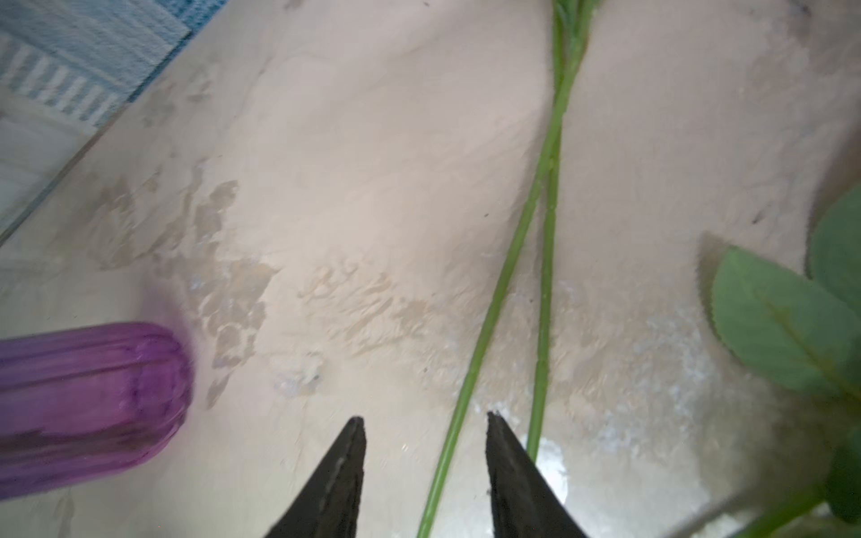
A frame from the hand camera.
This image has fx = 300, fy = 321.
(1) How far should you strafe to line up with the purple vase at [94, 385] in millimeters?
Solution: left 217 mm
(2) How far is the purple vase at [94, 385] from where the picture was taken in millimeters?
Solution: roughly 199 mm
(3) Given the gripper's current pointing direction, how far ahead of the fingertips is the thin green flower stem at [560, 103] in millimeters?
Solution: roughly 110 mm
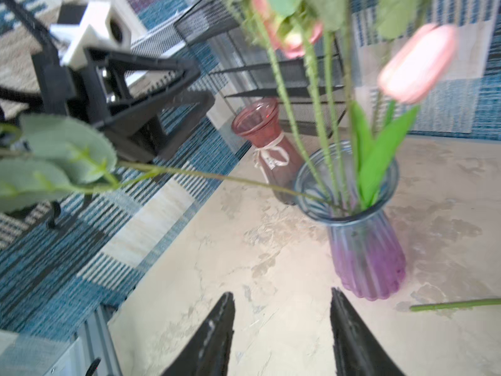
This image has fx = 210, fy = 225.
(4) How far should you strafe to line up with the thin green flower stem at [464, 303] in millimeters?
Solution: right 243 mm
(5) How far is the purple vase at [368, 256] from where the picture was taken in millimeters?
Solution: roughly 249 mm
(6) Given the gripper's current pointing direction, how far ahead of the fingertips is the thin green flower stem at [464, 303] in millimeters?
Solution: roughly 119 mm
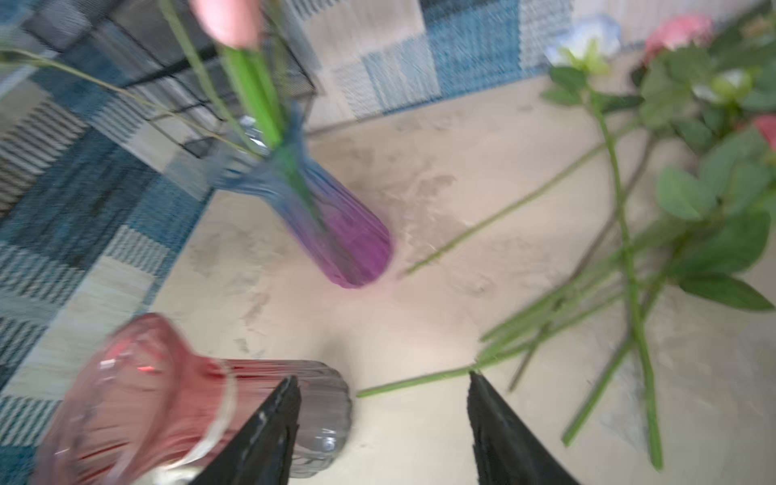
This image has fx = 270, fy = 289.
(7) How far should you strafe to line up with the purple vase at [340, 214] in millimeters?
Solution: left 44 mm
(8) How far is the thin green flower stem at [634, 123] from where the picture was taken in millimeters?
Solution: roughly 335 mm
(9) Given the gripper's current pointing direction, how far ahead of the fingertips is the pinkish vase at [157, 405] in millimeters?
Solution: roughly 34 mm
